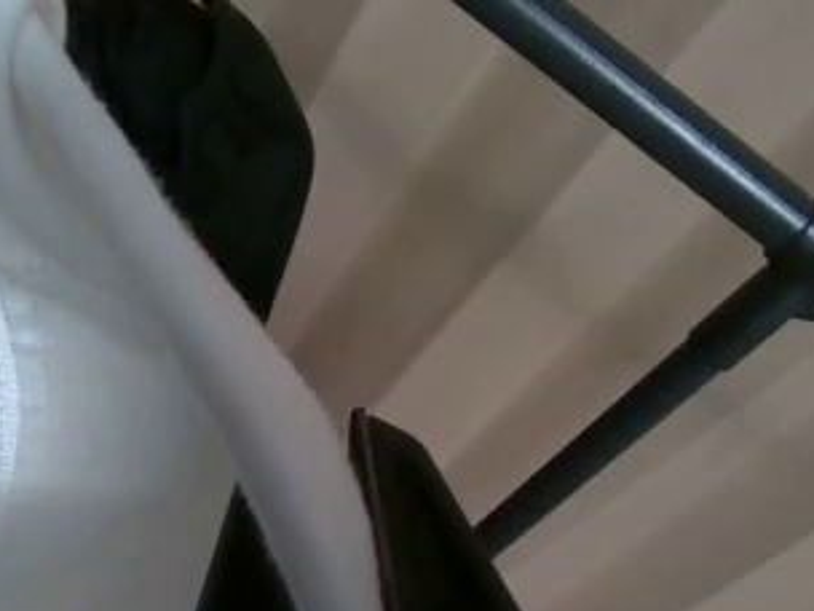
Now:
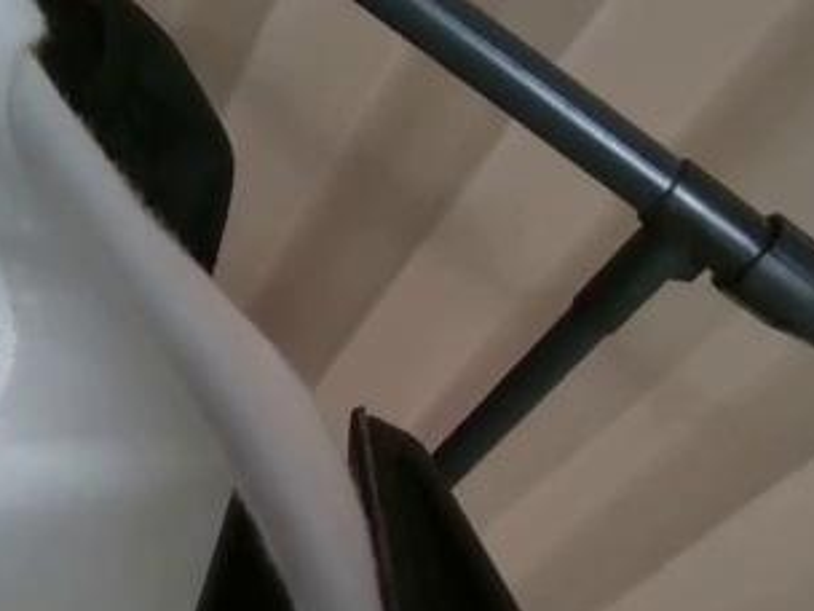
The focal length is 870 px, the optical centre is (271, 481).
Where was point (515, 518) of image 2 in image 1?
[574, 537]
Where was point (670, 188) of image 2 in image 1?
[804, 228]
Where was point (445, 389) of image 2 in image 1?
[511, 405]
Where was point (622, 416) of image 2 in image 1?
[693, 441]
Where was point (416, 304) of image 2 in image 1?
[487, 318]
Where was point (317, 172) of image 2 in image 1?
[395, 182]
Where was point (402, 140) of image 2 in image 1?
[485, 153]
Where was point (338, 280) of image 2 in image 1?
[409, 290]
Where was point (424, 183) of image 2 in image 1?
[504, 197]
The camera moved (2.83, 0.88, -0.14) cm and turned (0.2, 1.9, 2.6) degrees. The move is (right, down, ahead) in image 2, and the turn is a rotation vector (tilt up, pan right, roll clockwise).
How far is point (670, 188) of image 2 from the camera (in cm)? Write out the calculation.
Match in image 1: (804, 228)
Lens distortion: small
Without the rotation = (804, 228) rotated by (-0.2, -1.9, -2.6) degrees = (753, 213)
Disparity in x = 753 - 670 = 83 px
Pixels from centre = 753 - 271 = 482 px
Depth = (focal length * move right - pixels from centre * move ahead) / disparity = (870 * 2.83 - 482 * (-0.14)) / 83 = (2462.1 - (-67.48)) / 83 = 2529.58 / 83 = 30.5 cm
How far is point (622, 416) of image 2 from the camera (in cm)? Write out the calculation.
Match in image 1: (693, 441)
Lens distortion: small
Without the rotation = (693, 441) rotated by (-0.2, -1.9, -2.6) degrees = (656, 426)
Disparity in x = 656 - 622 = 34 px
Pixels from centre = 656 - 271 = 385 px
Depth = (focal length * move right - pixels from centre * move ahead) / disparity = (870 * 2.83 - 385 * (-0.14)) / 34 = (2462.1 - (-53.9)) / 34 = 2516 / 34 = 74.0 cm
